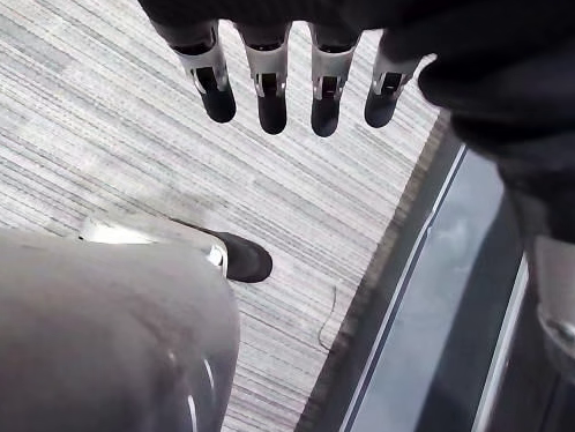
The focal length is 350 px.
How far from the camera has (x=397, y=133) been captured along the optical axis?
69.1cm

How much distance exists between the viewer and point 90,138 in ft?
1.777

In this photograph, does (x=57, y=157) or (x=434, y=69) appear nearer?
(x=434, y=69)

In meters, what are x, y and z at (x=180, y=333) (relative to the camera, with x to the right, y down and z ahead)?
(-0.049, 0.054, 0.168)

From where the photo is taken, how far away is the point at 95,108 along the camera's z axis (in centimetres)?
54.9

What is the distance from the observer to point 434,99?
0.072 metres

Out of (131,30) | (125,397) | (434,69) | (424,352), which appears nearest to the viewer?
(434,69)

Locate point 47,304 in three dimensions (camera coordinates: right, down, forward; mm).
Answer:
(-72, 27, 112)

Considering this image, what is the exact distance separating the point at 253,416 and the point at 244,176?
38.1cm

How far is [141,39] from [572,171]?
652mm

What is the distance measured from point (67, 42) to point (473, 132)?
2.131ft

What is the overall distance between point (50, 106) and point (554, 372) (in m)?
0.887

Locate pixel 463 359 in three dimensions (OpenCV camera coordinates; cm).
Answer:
(26.4, 21.5, 51.1)

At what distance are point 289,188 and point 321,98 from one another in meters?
0.460

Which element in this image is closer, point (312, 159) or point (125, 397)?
point (125, 397)

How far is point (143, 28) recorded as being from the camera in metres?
0.580

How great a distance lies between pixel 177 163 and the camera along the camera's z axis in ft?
1.878

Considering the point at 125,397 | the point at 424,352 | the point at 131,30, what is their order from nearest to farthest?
1. the point at 125,397
2. the point at 424,352
3. the point at 131,30

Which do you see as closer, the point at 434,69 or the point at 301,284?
the point at 434,69

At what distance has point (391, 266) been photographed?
0.565m

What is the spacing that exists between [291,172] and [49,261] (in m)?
0.503

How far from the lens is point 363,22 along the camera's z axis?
6.7cm

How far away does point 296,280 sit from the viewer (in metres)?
0.602
